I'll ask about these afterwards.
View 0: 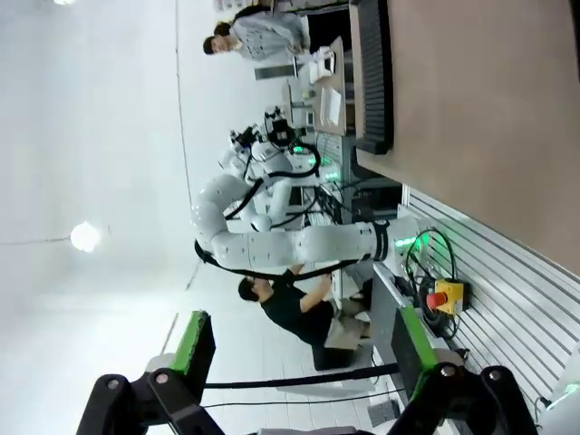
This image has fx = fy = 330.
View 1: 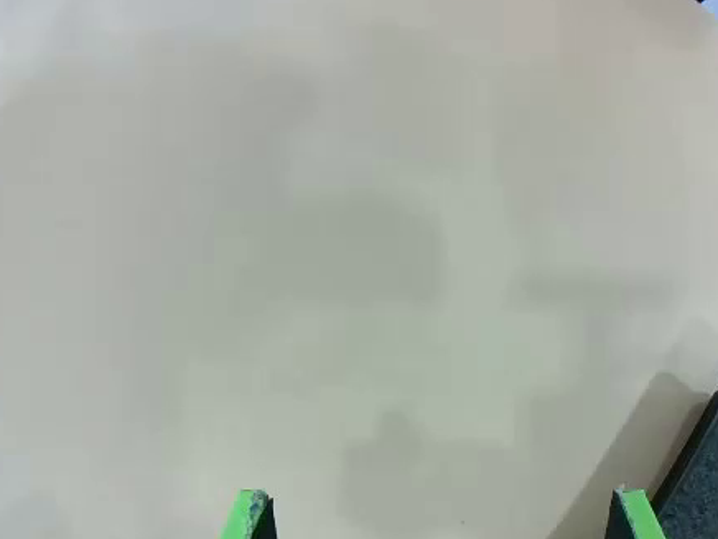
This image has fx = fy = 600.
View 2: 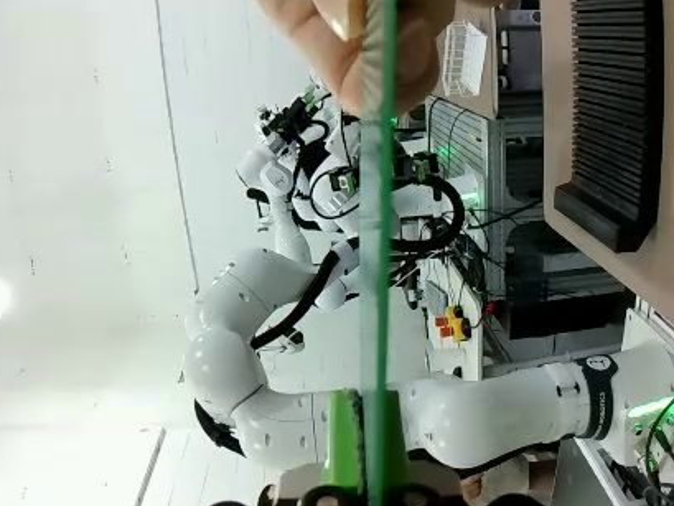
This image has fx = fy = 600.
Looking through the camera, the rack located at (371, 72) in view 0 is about 0.8 meters away.
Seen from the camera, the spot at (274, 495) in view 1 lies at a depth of 0.2 meters.
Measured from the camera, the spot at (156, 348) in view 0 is 3.5 meters away.
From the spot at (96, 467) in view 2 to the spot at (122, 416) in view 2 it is 0.6 meters.
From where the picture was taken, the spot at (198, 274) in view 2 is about 5.2 meters away.
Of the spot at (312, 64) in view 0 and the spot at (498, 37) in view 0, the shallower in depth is the spot at (498, 37) in view 0.
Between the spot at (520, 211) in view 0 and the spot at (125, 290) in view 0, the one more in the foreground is the spot at (520, 211) in view 0.
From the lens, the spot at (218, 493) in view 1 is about 0.2 meters away.
